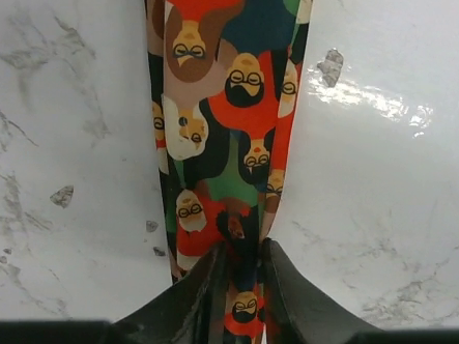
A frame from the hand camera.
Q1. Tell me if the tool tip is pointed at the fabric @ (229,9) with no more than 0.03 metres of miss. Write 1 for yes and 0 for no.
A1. 0

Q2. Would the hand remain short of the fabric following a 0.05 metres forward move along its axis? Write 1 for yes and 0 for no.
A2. 0

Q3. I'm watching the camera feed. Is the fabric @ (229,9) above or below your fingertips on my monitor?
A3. above

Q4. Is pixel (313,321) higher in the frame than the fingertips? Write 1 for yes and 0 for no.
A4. 0

